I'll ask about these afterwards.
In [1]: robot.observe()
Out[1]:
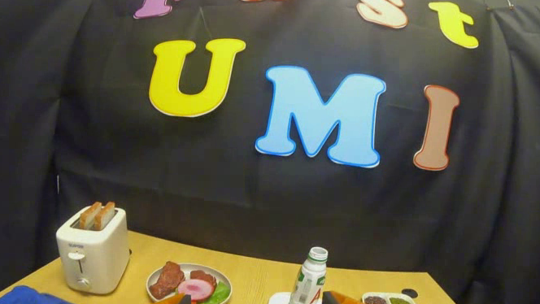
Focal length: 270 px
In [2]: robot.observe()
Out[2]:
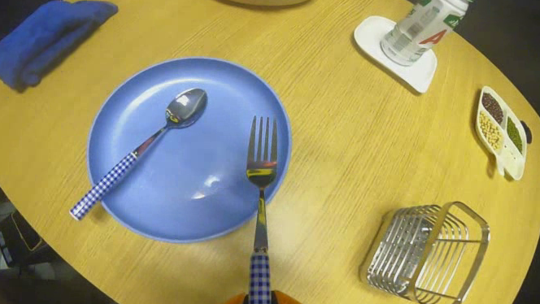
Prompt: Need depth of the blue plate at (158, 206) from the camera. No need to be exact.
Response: 235 mm

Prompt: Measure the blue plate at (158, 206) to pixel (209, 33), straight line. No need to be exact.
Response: 265 mm

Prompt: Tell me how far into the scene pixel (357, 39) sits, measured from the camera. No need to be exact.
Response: 355 mm

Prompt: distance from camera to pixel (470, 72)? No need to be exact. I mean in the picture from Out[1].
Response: 642 mm

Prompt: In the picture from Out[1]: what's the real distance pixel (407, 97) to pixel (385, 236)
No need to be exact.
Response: 457 mm

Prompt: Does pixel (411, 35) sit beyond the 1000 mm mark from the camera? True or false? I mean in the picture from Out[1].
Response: false

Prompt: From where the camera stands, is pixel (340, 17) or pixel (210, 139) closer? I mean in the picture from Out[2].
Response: pixel (210, 139)

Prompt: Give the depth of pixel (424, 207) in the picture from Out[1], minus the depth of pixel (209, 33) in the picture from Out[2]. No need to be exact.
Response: 335 mm

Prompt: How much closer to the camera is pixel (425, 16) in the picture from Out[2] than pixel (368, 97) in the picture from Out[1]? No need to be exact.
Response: 422 mm

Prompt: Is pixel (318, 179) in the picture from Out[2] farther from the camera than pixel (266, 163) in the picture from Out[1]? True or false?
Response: false

